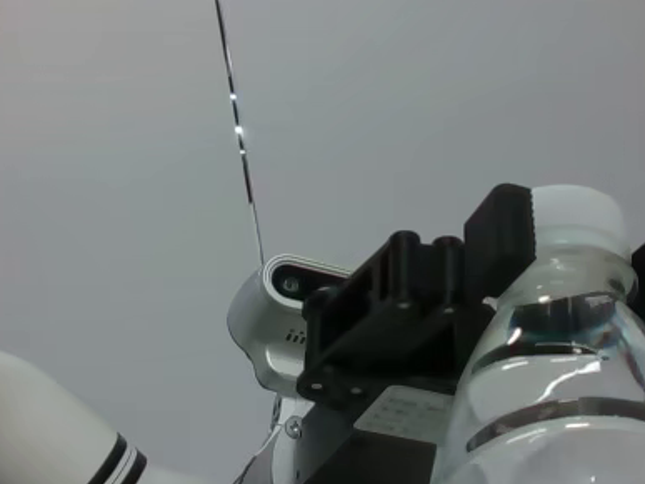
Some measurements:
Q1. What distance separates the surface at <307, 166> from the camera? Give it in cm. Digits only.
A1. 86.1

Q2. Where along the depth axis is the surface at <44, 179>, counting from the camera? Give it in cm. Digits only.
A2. 83.1

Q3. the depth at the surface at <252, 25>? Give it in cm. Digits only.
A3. 86.2

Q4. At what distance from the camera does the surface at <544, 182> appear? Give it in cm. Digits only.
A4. 88.8

